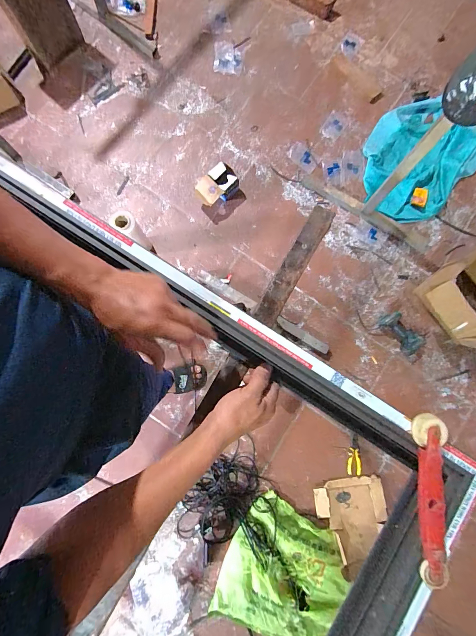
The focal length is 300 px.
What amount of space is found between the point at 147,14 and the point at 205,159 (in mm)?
805

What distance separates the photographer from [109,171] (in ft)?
4.58

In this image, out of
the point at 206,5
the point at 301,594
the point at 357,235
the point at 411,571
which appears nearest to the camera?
the point at 411,571

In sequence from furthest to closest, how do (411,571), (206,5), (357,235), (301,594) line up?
1. (206,5)
2. (357,235)
3. (301,594)
4. (411,571)

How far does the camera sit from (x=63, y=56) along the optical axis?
141.7 cm

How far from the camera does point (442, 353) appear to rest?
1.34 meters

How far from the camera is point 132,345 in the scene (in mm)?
384

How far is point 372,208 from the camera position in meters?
1.36

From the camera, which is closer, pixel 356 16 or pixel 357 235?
pixel 357 235

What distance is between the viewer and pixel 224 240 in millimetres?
1384

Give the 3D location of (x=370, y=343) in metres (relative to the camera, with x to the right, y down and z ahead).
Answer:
(0.579, 0.112, 1.324)

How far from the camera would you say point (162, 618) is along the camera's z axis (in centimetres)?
116.0

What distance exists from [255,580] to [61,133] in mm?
2065

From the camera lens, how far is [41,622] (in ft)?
0.85

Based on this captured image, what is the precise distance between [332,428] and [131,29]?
6.834 ft

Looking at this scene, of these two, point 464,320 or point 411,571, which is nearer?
point 411,571

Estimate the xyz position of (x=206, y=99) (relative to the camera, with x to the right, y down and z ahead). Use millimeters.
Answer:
(-152, -1059, 1475)

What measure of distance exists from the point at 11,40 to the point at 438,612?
3.21m

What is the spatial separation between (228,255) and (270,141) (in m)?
0.60

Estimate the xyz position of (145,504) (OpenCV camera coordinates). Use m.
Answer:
(-0.106, 0.212, 0.347)

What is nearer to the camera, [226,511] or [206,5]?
[226,511]

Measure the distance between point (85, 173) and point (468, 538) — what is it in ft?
7.58

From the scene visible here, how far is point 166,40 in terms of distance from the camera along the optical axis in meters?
1.52
